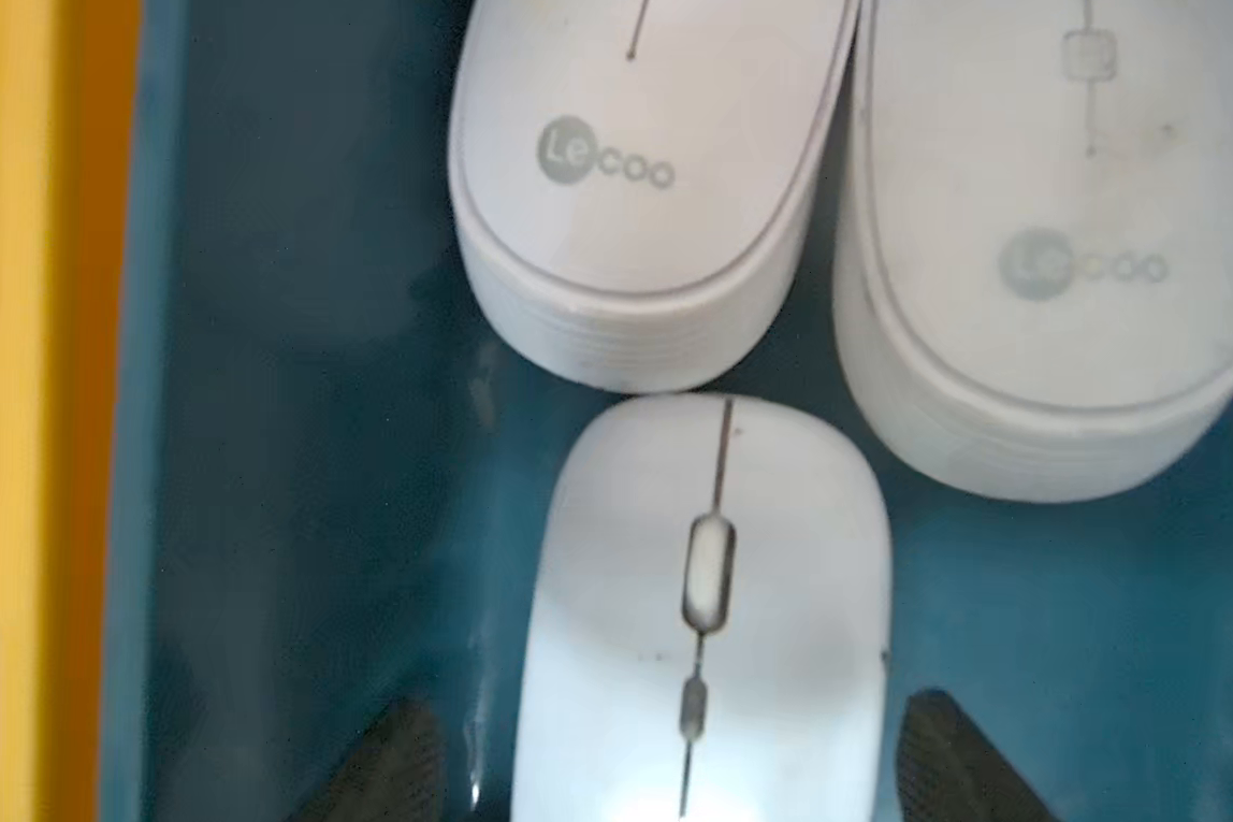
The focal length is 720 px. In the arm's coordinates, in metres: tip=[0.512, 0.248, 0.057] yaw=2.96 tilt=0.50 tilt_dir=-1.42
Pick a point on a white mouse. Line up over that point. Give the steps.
White mouse: at (705, 672)
Spot straight below the gripper: (686, 689)
Error right in the image: about 0.003 m
Error up in the image: about 0.003 m
Image right, in the arm's axes = (cos(yaw), sin(yaw)) = (cos(2.96), sin(2.96)) = (-0.984, 0.181)
Image up, in the arm's axes = (-sin(yaw), cos(yaw)) = (-0.181, -0.984)
Move = error right * image right + error up * image up = 0.003 * (-0.984, 0.181) + 0.003 * (-0.181, -0.984) = (-0.003, -0.002) m
Target = tip + move = (0.512, 0.248) + (-0.003, -0.002) = (0.509, 0.246) m
Length of the move = sqrt((-0.003)^2 + (-0.002)^2) = 0.004 m
Lined up before the move (within 0.02 m)? 0.004 < 0.02, so yes
